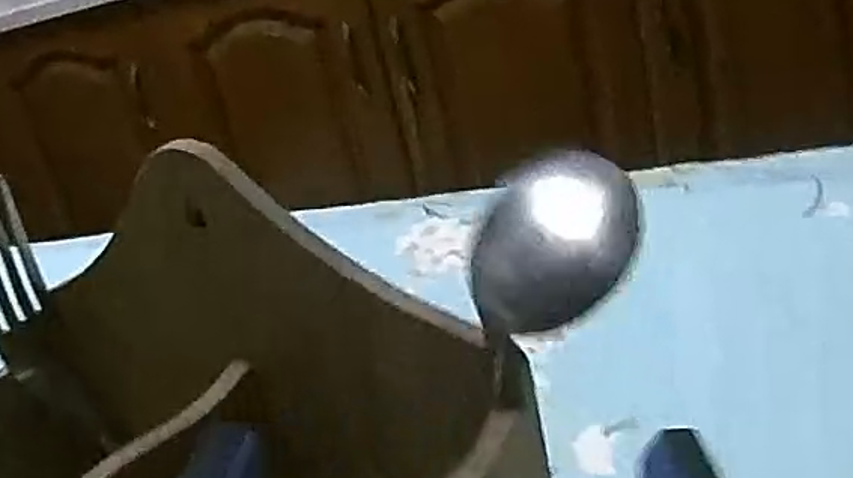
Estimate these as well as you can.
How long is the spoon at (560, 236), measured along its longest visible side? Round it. It's about 4 centimetres long.
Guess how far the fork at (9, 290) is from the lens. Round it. The depth is 24 centimetres.
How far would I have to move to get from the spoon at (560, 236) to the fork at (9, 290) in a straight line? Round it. Looks like 16 centimetres.
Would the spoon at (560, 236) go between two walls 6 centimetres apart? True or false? true
